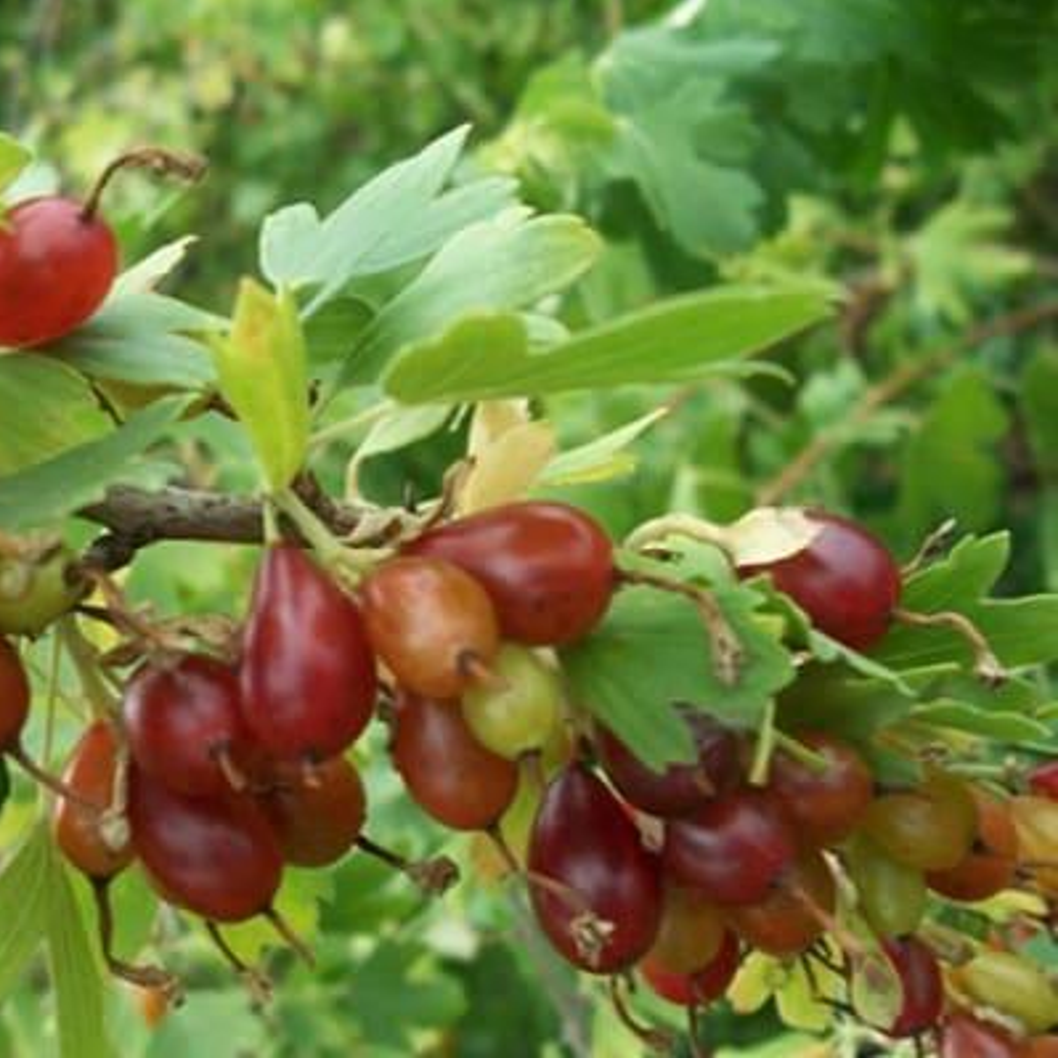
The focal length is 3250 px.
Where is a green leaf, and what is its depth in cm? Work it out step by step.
Location: (603, 346)
Edge pixels: (385, 383), (825, 308)
Apparent size = √((825 - 385)² + (383 - 308)²) = 446 px
Physical size ≈ 2.6 cm
Distance from the camera = focal length · physical size / apparent size = 3250 · 2.6 / 446 = 18.9 cm
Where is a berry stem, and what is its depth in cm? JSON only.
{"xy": [144, 163], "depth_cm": 22.1}
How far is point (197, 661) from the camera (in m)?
0.20
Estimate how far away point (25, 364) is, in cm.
21.3
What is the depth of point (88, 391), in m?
0.21
